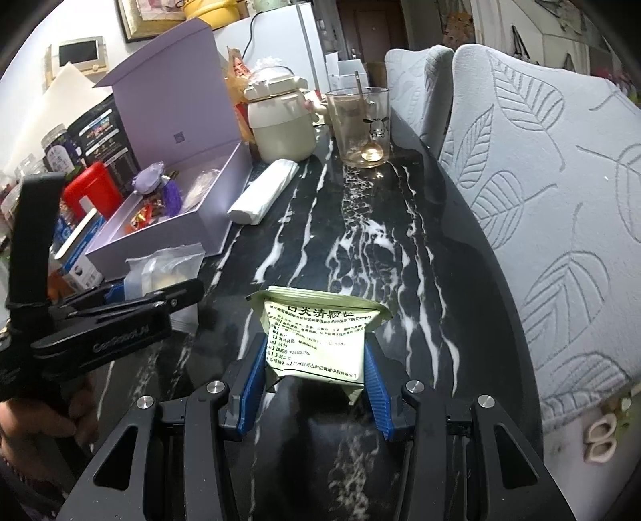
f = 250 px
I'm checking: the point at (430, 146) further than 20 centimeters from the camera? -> yes
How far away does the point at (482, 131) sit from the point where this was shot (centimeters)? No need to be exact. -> 23 centimeters or so.
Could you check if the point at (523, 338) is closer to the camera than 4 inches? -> no
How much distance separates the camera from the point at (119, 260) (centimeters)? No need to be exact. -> About 25 centimeters.
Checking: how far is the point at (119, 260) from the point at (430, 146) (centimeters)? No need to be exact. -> Roughly 57 centimeters in a straight line.
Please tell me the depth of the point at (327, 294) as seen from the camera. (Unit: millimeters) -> 122 millimeters.
